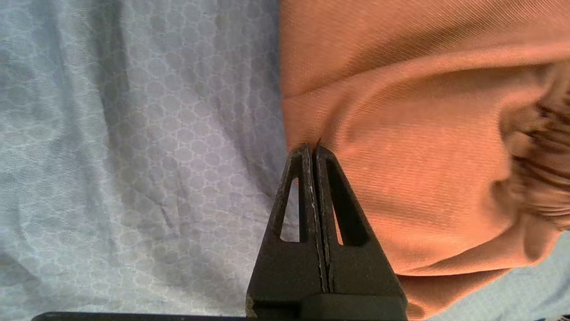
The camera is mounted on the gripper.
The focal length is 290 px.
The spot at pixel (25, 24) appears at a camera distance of 10.5 centimeters.
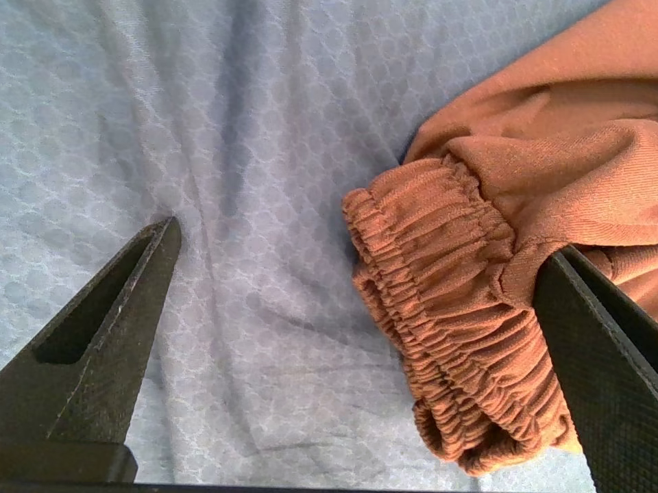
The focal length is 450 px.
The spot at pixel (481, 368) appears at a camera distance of 13.5 centimeters.
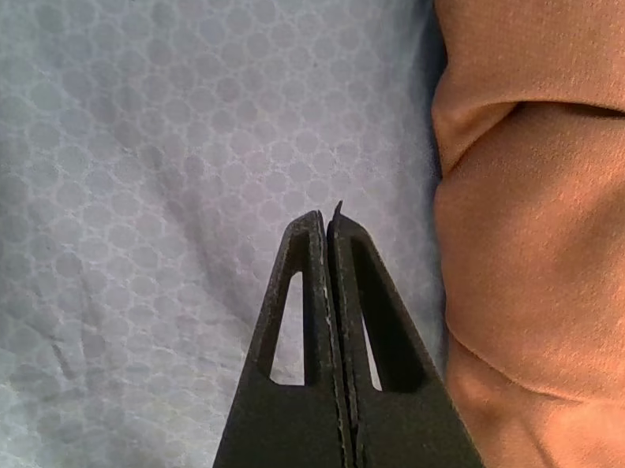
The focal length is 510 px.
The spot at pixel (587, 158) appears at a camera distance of 14.1 centimeters.
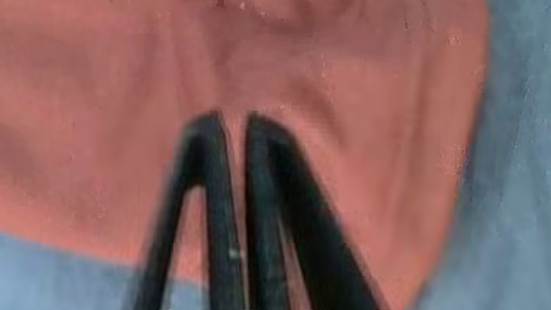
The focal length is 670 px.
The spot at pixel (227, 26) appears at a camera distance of 22.2 centimeters.
